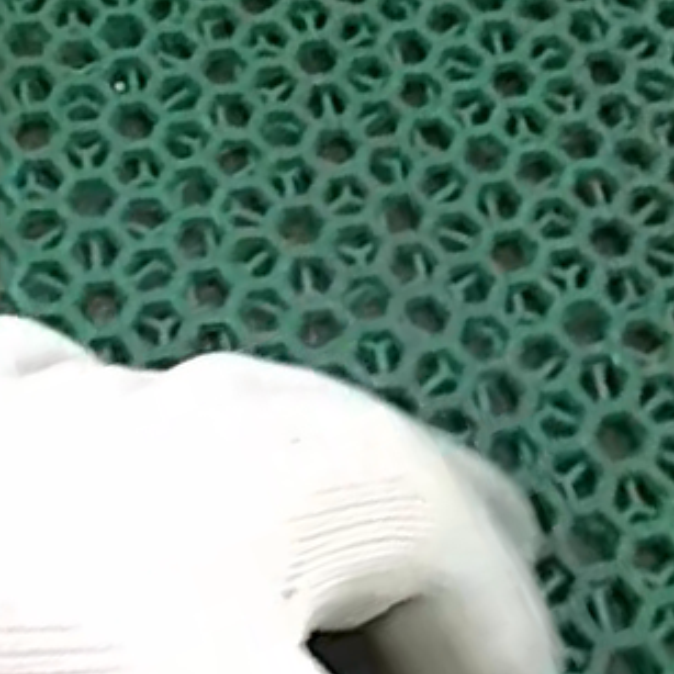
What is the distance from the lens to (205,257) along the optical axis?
26.8 cm

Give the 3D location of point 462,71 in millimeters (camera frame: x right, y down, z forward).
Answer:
(28, -59, 290)

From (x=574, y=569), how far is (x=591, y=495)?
1.5 cm

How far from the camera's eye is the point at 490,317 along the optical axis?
0.874ft

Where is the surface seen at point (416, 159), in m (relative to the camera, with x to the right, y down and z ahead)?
(0.017, -0.038, 0.280)

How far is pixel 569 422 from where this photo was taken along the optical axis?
25.8 cm

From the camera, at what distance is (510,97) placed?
0.288m

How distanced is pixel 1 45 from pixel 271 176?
6.7 cm

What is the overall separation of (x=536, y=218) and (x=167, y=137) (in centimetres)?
7.9

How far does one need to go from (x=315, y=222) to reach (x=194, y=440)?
0.088 meters

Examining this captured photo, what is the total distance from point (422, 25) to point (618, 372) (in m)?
0.091

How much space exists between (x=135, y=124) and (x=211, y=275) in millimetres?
40

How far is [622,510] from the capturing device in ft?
0.826

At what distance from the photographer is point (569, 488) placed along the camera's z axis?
25.3 cm

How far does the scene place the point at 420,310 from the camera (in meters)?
0.266

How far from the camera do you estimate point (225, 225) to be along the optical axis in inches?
10.67

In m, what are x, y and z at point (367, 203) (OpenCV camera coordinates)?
(0.006, -0.028, 0.276)

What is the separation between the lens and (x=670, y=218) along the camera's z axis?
0.277m
